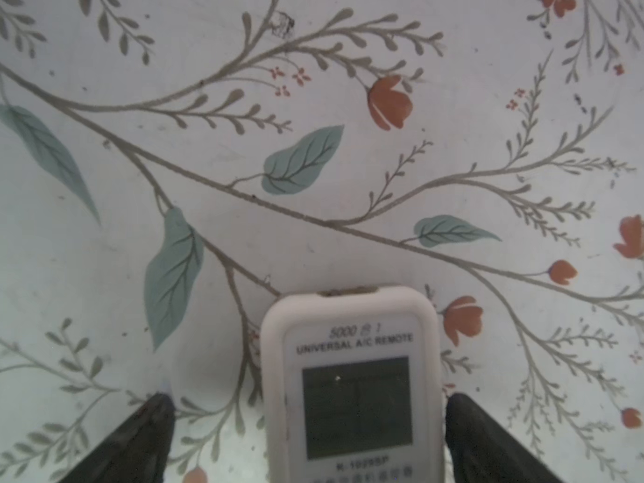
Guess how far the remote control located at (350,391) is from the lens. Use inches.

3.4 in

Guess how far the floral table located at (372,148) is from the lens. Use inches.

4.2 in

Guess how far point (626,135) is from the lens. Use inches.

4.8 in

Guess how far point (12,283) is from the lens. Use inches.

3.5 in

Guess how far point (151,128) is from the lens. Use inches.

3.7 in

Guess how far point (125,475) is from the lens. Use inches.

2.7 in

